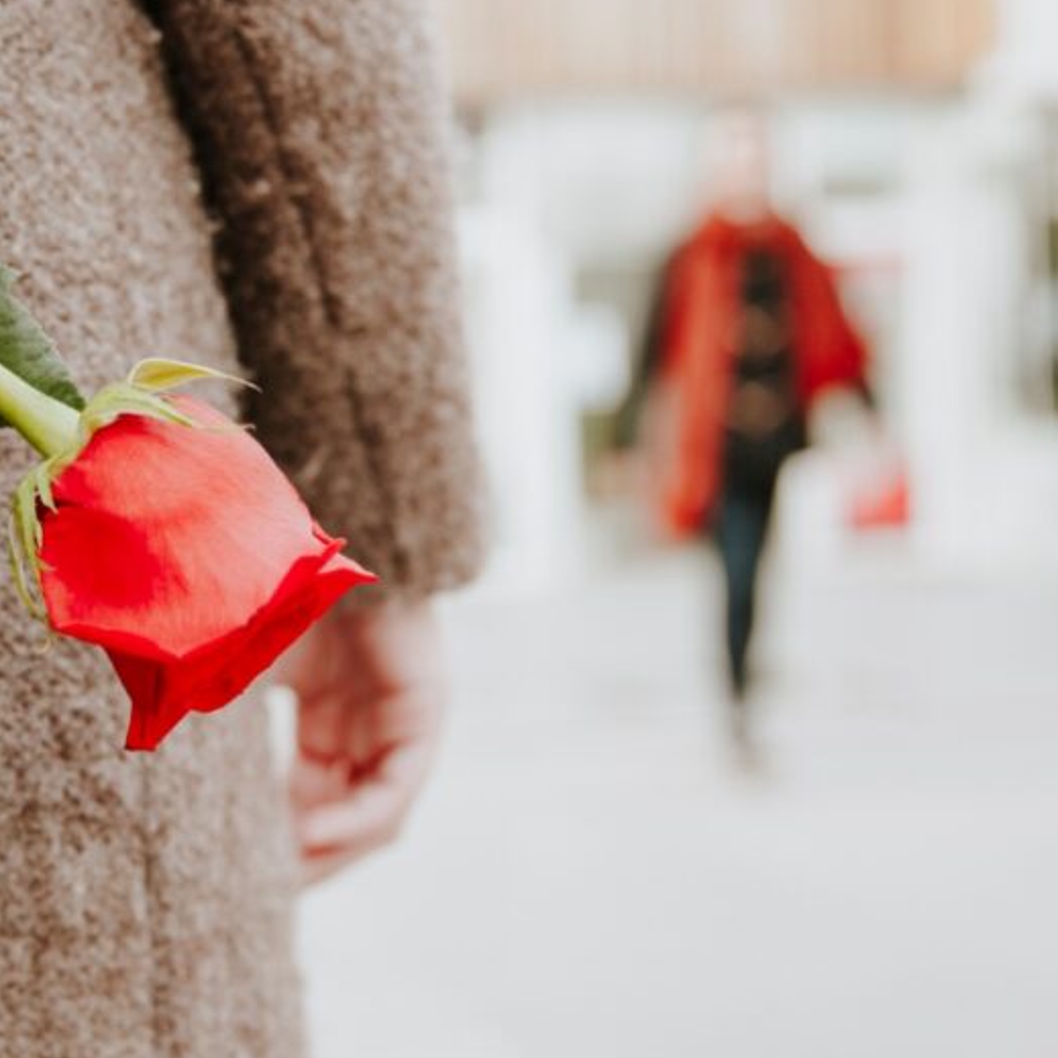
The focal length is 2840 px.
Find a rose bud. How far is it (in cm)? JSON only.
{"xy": [178, 559], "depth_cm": 57.6}
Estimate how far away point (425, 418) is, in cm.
69.6
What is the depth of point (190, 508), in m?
0.578
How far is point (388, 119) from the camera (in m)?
0.668
